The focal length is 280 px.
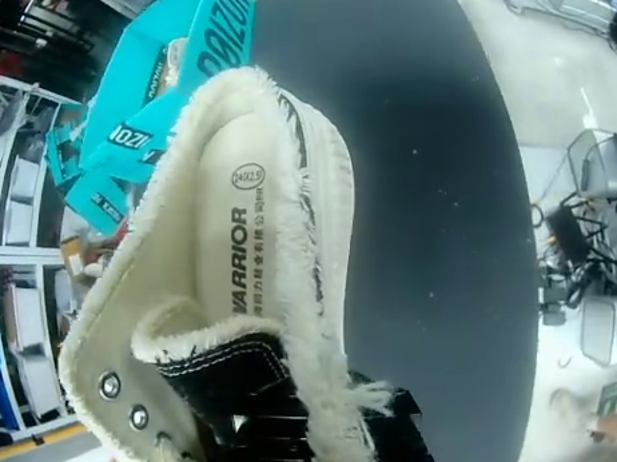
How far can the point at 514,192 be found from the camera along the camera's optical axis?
0.268 metres

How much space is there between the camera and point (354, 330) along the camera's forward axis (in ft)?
1.052

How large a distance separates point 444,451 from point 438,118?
1.424 feet

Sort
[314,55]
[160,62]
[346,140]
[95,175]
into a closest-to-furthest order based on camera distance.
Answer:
[346,140]
[314,55]
[160,62]
[95,175]

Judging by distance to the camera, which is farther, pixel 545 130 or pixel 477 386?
pixel 545 130

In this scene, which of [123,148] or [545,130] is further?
[545,130]

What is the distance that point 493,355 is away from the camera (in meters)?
0.251

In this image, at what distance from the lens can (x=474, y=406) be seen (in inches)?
9.74

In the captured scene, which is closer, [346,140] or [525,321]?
[525,321]

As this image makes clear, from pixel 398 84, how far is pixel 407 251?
0.757 ft

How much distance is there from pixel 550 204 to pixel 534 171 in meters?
0.135

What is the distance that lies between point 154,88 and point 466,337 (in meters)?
0.761

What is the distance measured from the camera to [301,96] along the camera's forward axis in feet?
1.294

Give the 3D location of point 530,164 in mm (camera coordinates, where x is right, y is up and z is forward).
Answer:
(799, 273, 778)

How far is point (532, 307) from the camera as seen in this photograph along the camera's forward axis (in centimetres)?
24.2

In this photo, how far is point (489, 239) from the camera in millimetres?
275

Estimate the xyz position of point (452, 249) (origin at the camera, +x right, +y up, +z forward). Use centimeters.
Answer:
(16.2, -1.7, 29.0)

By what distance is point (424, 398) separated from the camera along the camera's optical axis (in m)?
0.274

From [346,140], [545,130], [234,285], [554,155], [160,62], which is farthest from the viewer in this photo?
[545,130]

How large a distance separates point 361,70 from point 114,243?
168.1 cm

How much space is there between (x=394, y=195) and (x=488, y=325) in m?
0.189

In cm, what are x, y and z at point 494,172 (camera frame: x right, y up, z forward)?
(22.0, 7.7, 28.1)

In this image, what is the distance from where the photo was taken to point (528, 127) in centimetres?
84.6
